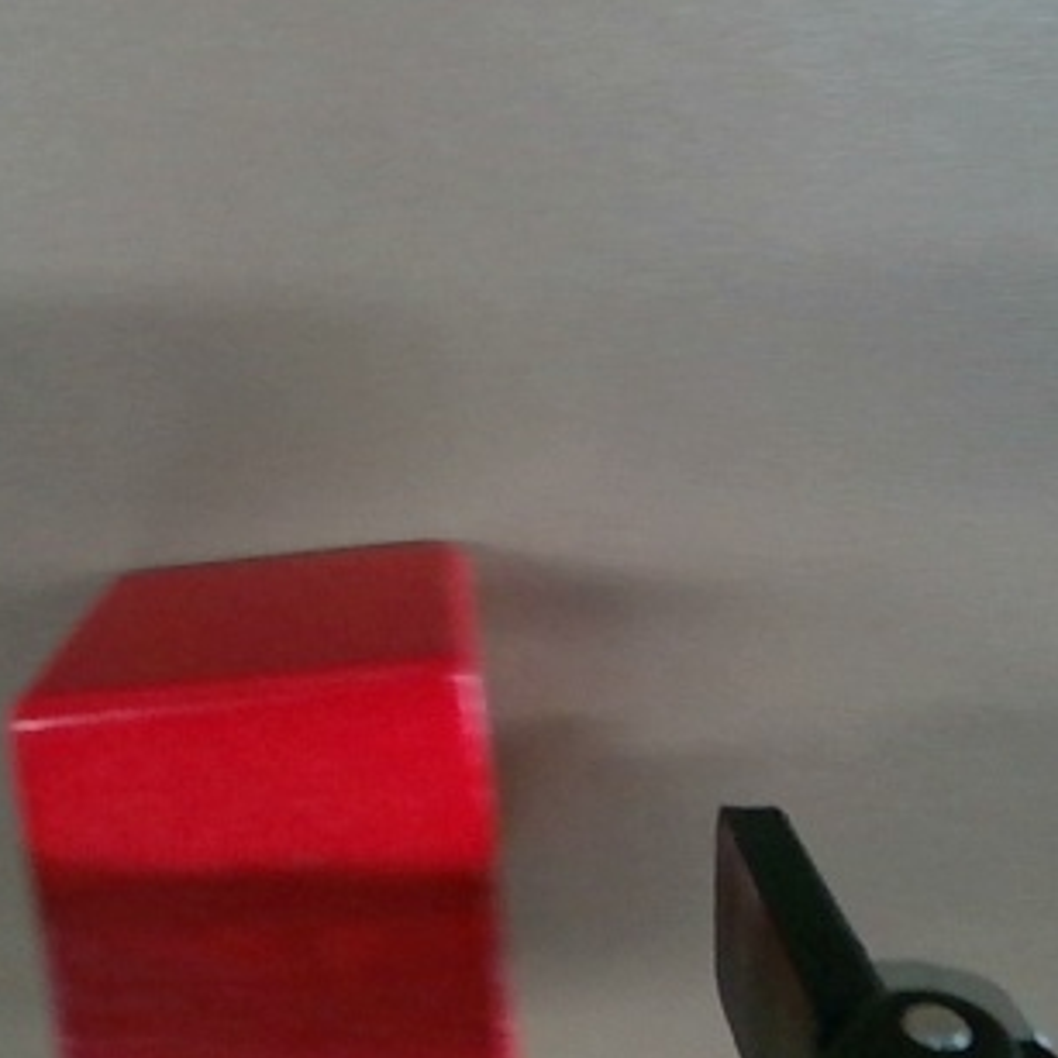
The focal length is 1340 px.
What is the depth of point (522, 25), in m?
0.175
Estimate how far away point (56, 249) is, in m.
0.179
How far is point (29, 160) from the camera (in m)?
0.177
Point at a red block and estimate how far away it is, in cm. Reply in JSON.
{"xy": [270, 825], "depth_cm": 14.2}
